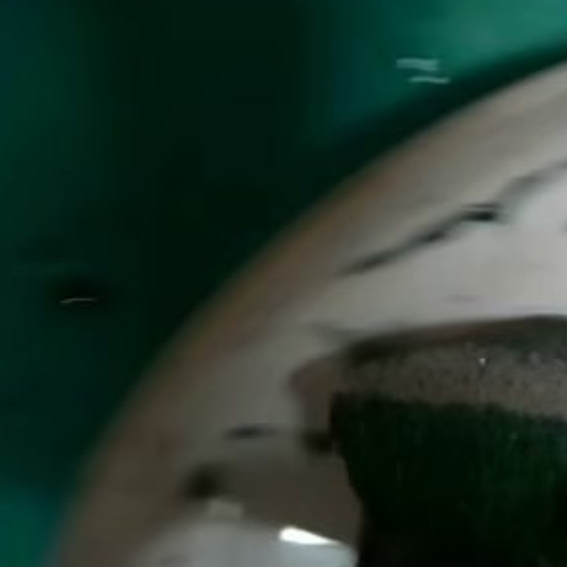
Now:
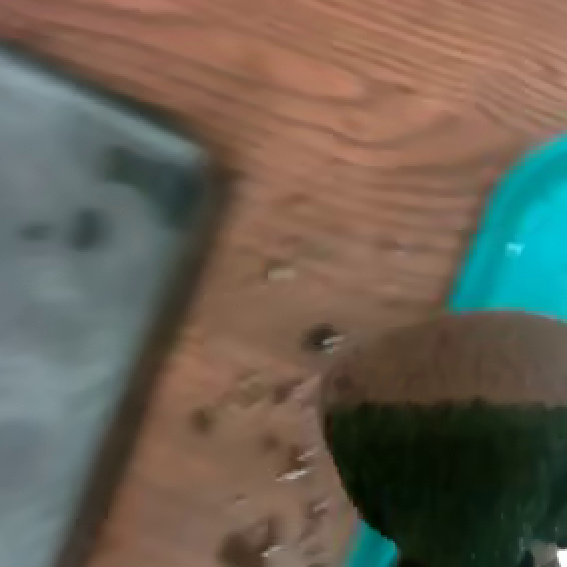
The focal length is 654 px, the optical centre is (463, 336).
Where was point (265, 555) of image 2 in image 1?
out of view
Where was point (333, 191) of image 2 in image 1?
out of view
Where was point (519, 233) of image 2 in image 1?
out of view
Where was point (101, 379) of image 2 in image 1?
out of view
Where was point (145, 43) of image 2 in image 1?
out of view
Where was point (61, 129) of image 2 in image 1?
out of view
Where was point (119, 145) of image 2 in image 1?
out of view
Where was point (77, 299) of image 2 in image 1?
out of view
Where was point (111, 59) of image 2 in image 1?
out of view
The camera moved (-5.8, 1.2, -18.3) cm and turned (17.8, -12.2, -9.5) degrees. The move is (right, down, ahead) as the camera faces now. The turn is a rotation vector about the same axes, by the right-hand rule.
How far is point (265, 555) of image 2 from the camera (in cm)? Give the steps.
Same point in image 1: out of view, so can't triangulate
Depth by eye ≈ 28.2 cm
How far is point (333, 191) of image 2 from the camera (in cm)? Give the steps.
Same point in image 1: out of view, so can't triangulate
Depth by eye ≈ 26.9 cm
